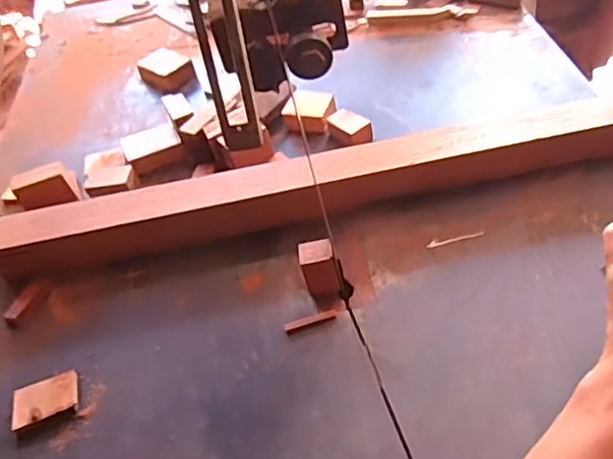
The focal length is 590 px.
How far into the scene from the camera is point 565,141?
2.120 ft

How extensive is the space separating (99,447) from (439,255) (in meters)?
0.373

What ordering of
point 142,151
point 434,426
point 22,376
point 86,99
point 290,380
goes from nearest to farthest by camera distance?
point 434,426 → point 290,380 → point 22,376 → point 142,151 → point 86,99

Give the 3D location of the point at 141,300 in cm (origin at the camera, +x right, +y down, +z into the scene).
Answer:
(-17.4, 7.5, 69.0)

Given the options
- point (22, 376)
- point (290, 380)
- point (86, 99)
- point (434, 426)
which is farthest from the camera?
point (86, 99)

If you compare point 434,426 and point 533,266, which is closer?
point 434,426

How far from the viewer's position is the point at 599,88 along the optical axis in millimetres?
1629

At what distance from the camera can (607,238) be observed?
364mm

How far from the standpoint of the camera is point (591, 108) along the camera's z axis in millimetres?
710

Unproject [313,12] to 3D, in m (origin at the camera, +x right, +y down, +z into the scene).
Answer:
(0.007, -0.176, 0.473)

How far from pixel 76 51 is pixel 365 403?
2.908ft

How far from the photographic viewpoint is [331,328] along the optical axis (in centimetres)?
61.3

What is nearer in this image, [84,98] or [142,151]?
[142,151]

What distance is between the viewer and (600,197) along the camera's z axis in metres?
0.633

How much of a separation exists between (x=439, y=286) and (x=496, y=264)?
6.9 cm

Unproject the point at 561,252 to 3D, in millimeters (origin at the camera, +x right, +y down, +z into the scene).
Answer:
(278, 25, 609)

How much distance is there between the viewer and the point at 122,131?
3.064 ft

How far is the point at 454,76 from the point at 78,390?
64.7 cm

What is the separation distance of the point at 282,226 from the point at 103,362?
24.2 centimetres

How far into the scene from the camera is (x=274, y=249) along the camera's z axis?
2.335ft

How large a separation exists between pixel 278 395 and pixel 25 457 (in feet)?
0.752

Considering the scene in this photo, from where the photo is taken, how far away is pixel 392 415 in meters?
0.531
